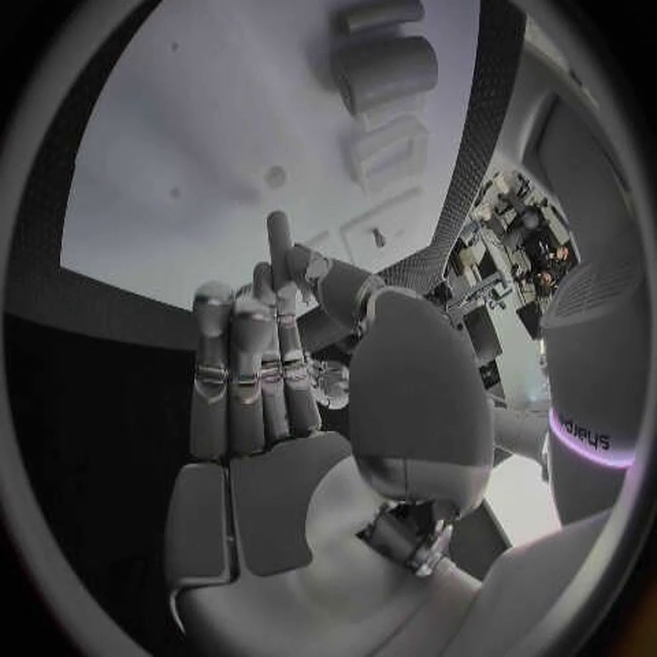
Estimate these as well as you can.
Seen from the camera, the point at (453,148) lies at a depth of 14 centimetres.
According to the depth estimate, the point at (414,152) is 14 centimetres from the camera.
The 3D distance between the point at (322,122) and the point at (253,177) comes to 6 centimetres.
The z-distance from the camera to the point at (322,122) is 10 centimetres.
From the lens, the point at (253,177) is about 12 centimetres away.
